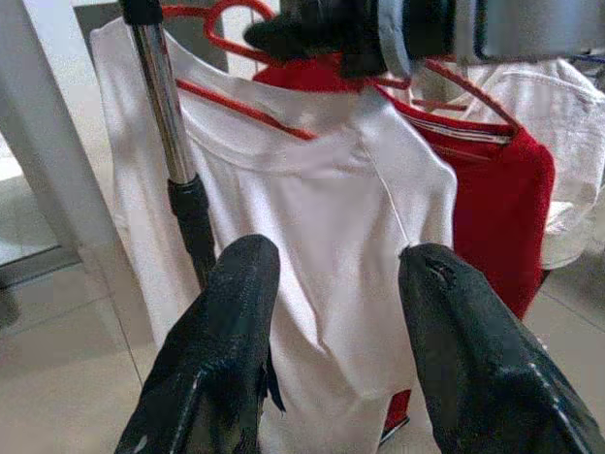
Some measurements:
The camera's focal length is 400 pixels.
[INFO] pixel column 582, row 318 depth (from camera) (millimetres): 1039
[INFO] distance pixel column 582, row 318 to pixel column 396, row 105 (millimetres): 1001
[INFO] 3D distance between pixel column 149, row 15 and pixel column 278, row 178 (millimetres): 156
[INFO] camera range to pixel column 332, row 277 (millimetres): 366
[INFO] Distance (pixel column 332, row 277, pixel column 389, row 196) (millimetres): 102
